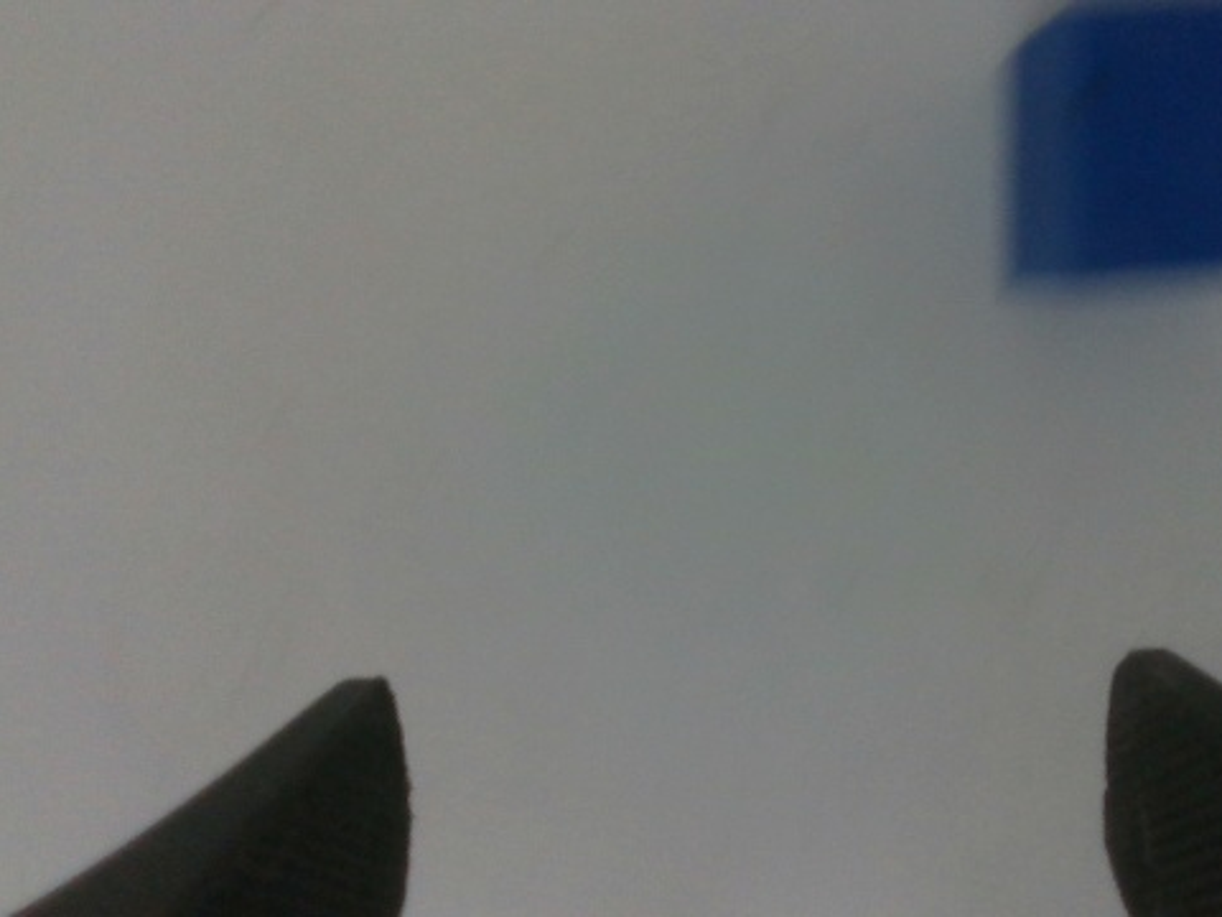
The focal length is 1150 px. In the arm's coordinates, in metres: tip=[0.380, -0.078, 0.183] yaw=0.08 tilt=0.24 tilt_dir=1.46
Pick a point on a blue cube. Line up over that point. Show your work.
Blue cube: pixel (1174, 90)
Going straight down, the gripper lands at: (719, 505)
Gap right in the image ≈ 0.086 m
Gap up in the image ≈ 0.083 m
Image right, in the arm's axes = (cos(yaw), sin(yaw)) = (cos(0.08), sin(0.08)) = (0.997, 0.080)
Image up, in the arm's axes = (-sin(yaw), cos(yaw)) = (-0.080, 0.997)
Move = gap right · image right + gap up · image up = 0.086 · (0.997, 0.080) + 0.083 · (-0.080, 0.997) = (0.079, 0.090) m
Goal = tip + move = (0.380, -0.078) + (0.079, 0.090) = (0.459, 0.012) m
Distance to move = √(0.079² + 0.090²) = 0.120 m
Lined up to begin with (within 0.02 m)? 0.120 ≥ 0.02, so no
